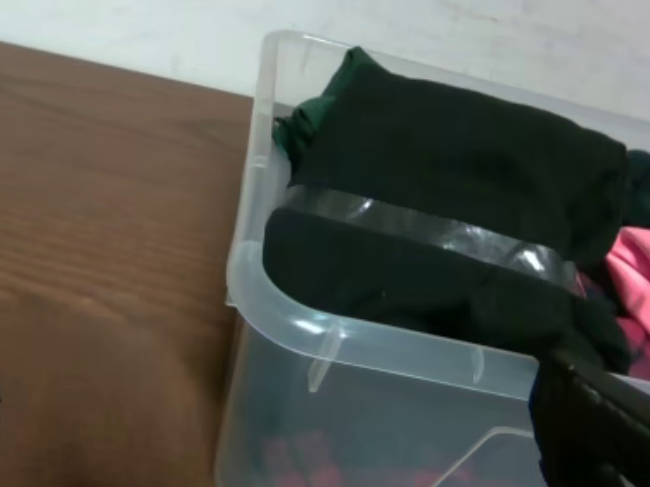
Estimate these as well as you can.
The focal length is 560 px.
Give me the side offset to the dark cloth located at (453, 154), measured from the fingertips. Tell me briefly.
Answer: About 8 centimetres right, I think.
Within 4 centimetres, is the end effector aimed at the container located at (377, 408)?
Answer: No
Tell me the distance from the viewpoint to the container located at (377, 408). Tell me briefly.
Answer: Maybe 18 centimetres.
